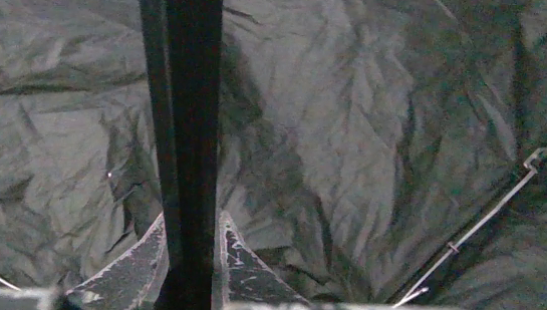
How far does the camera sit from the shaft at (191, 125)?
Maybe 0.061 meters.
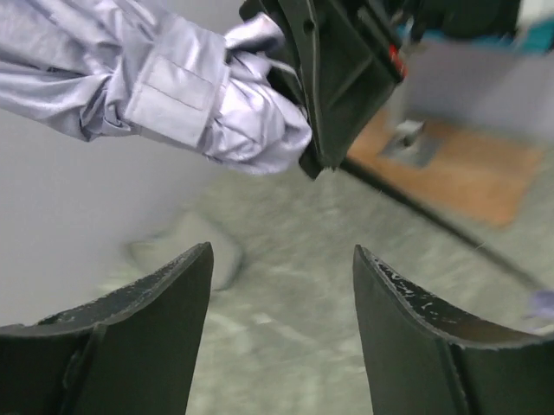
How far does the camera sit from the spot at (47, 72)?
Maybe 0.149 meters.
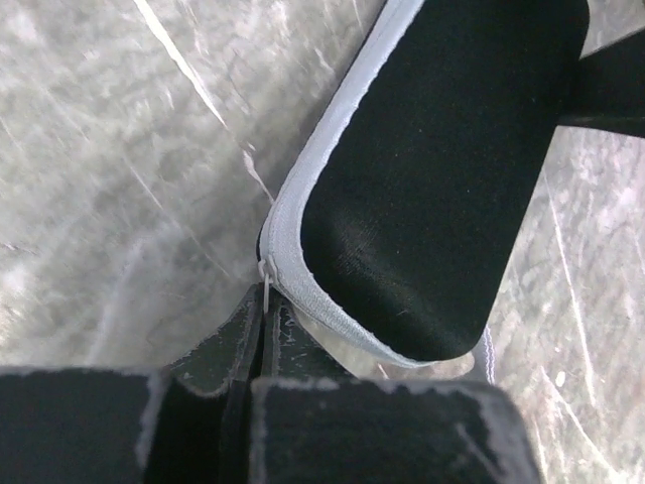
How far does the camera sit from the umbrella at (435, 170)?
Maybe 0.140 meters.
